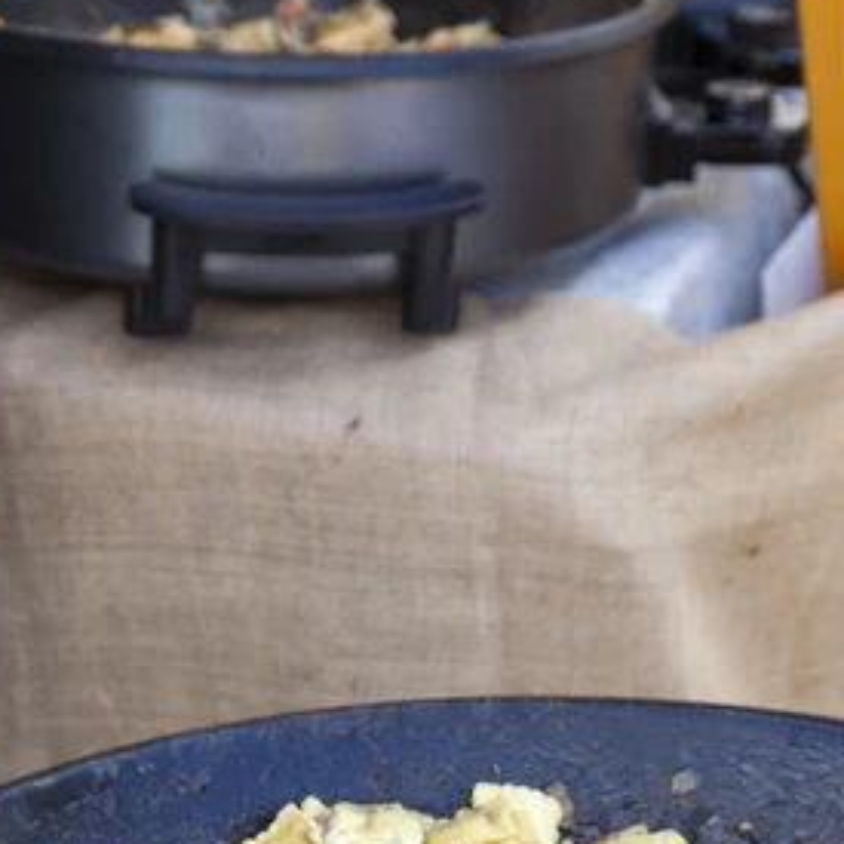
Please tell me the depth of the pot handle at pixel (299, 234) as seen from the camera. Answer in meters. ~1.61 metres
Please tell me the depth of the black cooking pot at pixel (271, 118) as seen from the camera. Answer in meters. ~1.61 metres
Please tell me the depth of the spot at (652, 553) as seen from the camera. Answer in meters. ~1.62 metres
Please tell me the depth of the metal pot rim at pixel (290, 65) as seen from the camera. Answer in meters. ~1.60 metres
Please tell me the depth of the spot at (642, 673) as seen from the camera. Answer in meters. ~1.64 metres
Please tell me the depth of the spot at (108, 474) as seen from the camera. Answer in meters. ~1.67 metres
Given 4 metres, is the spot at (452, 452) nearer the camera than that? yes
